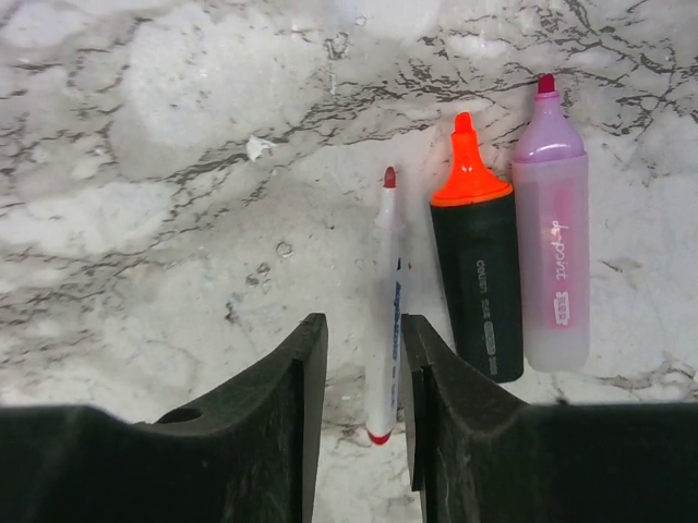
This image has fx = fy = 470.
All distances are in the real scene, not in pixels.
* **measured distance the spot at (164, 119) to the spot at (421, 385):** 12.8 centimetres.
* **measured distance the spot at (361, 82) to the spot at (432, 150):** 3.2 centimetres.
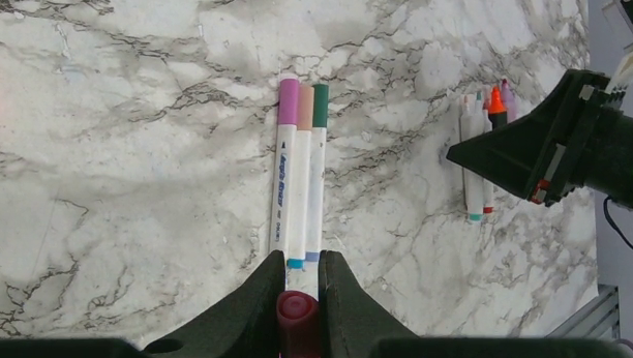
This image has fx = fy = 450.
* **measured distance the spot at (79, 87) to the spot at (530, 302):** 52.8 centimetres.
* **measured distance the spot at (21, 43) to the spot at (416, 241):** 31.2 centimetres.
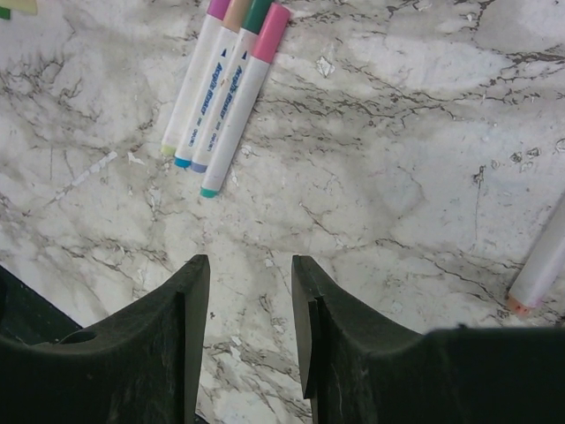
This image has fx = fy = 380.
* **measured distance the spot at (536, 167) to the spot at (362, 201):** 8.3 centimetres.
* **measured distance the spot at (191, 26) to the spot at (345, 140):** 12.7 centimetres.
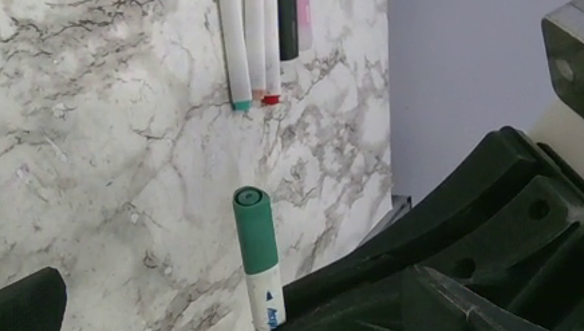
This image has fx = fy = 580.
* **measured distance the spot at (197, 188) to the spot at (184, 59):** 7.7 centimetres.
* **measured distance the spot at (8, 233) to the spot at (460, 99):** 61.1 centimetres.
